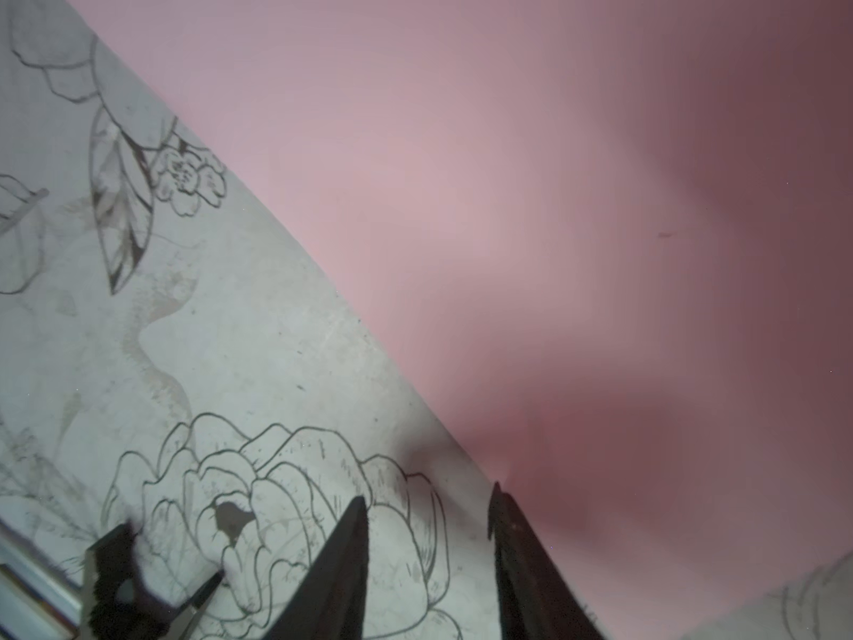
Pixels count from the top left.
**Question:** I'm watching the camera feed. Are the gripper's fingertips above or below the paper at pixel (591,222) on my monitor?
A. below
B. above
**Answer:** A.

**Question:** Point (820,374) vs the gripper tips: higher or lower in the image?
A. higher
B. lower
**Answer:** A.

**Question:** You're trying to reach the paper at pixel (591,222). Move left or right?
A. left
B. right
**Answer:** B.

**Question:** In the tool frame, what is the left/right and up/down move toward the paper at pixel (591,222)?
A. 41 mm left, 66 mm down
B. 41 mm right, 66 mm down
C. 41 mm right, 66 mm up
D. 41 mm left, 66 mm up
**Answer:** C.

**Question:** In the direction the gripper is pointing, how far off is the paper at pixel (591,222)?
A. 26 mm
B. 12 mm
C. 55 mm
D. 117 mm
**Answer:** A.

